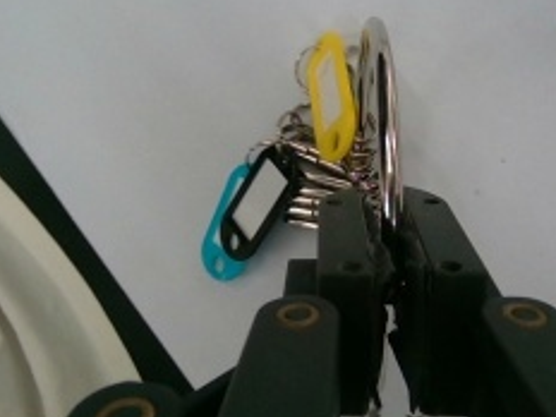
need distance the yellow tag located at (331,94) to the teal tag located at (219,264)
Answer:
Around 3.3 in, point to point.
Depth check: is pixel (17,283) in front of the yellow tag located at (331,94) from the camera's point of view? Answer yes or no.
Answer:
no
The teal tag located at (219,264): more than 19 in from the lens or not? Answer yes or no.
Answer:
no
